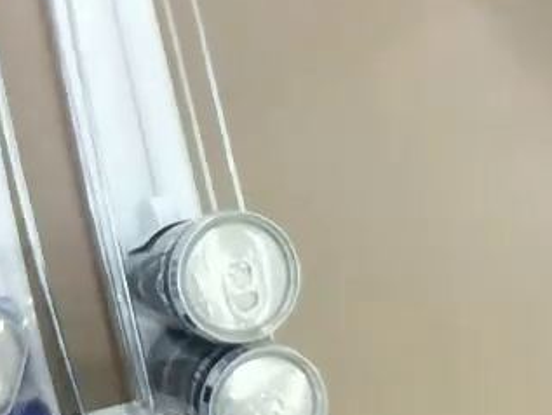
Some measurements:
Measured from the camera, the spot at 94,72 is 38.4 centimeters away.
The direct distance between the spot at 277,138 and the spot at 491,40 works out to 23.5 centimeters.
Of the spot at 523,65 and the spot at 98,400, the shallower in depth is the spot at 98,400.
